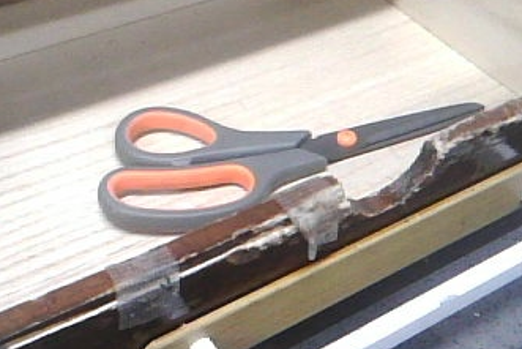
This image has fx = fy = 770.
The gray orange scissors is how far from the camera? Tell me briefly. Roughly 350 mm from the viewpoint.
